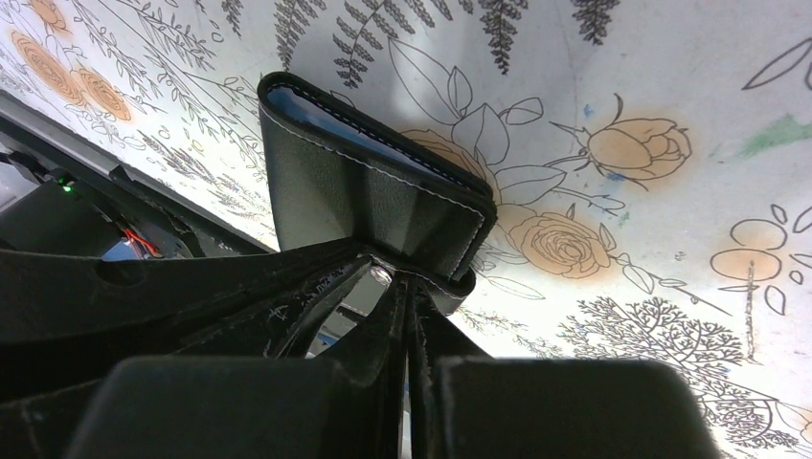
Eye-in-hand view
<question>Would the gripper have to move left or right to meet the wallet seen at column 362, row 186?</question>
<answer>left</answer>
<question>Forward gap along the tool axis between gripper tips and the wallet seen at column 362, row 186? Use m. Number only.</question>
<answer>0.006</answer>
